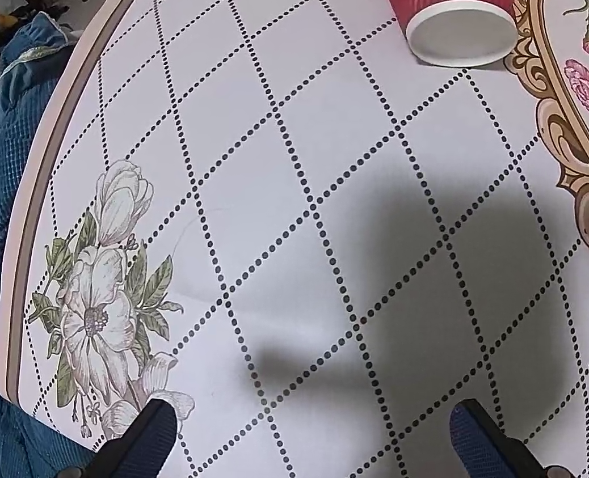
How far is the point at (532, 110) from me, looking through this camera in centimetres? Number only. 16.5
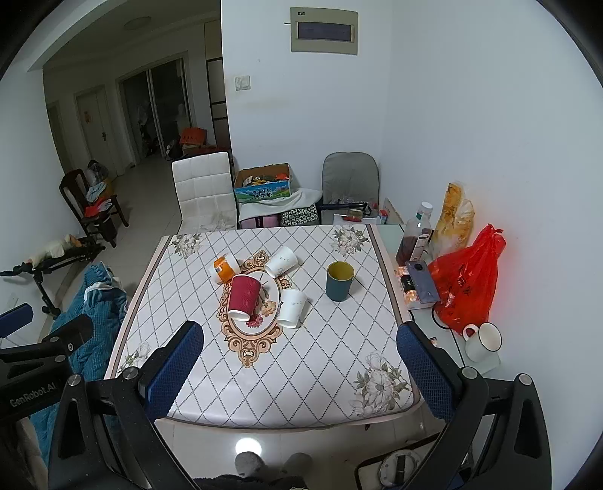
How far is the point at (243, 411) from me, looking through this camera in centimetres? Number only. 44.2
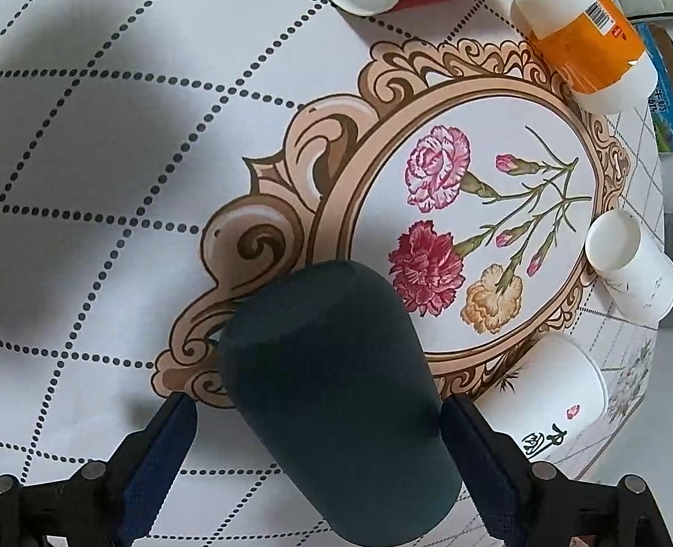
How far is the point at (372, 482) from me, looking through this camera in centimetres? Number only. 10.7
